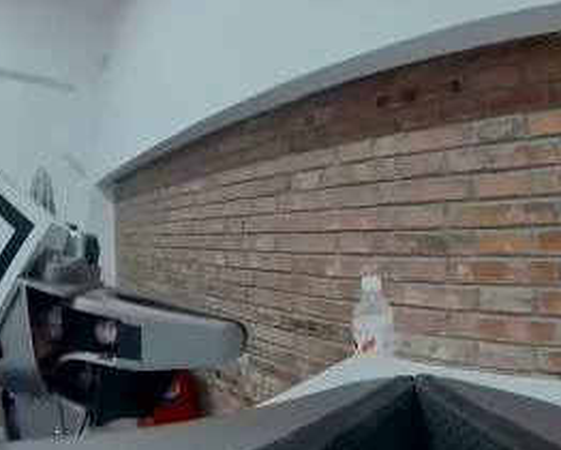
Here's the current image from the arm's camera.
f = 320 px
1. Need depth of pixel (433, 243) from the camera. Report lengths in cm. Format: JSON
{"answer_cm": 63.6}
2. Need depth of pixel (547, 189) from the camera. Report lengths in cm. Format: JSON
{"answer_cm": 45.0}
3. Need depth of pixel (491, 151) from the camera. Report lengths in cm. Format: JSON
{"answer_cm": 53.5}
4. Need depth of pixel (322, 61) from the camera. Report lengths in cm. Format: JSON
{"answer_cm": 70.6}
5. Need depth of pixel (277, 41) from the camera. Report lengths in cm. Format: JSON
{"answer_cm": 83.7}
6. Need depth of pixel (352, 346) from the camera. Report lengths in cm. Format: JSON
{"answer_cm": 81.2}
